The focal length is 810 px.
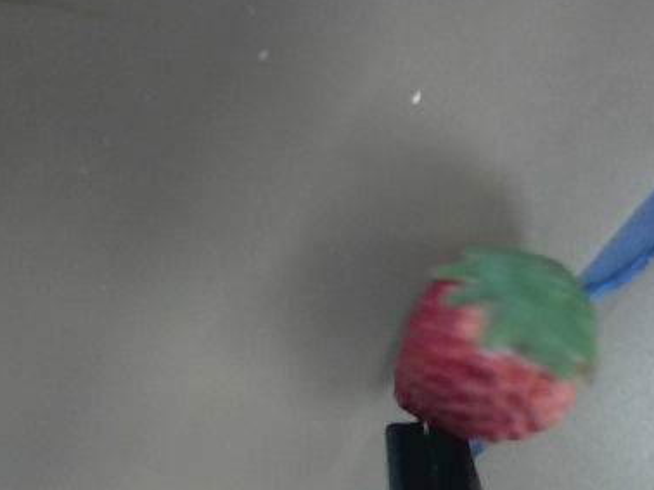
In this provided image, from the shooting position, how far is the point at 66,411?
0.534 ft

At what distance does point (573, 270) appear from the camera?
5.82 inches

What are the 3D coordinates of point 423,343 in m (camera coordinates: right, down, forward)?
(0.017, 0.017, 0.139)

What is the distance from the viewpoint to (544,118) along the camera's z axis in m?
0.134

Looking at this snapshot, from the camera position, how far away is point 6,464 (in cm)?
16.9

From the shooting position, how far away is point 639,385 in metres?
0.161

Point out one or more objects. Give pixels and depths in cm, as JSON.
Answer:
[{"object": "small red strawberry", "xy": [493, 354], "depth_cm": 13.3}]

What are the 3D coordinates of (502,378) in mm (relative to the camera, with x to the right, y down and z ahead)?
(29, 22, 132)

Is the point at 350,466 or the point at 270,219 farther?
the point at 350,466

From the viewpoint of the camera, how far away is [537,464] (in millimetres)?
134

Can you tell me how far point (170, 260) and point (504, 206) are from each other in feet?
0.197

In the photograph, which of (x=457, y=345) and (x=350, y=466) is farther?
(x=350, y=466)

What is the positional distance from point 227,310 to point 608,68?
0.258ft

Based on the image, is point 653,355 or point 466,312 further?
point 653,355

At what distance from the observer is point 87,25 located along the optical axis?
12.7 cm

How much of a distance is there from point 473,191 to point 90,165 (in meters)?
0.065

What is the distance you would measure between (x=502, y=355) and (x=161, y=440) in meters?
0.075

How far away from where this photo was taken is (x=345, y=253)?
14.6cm
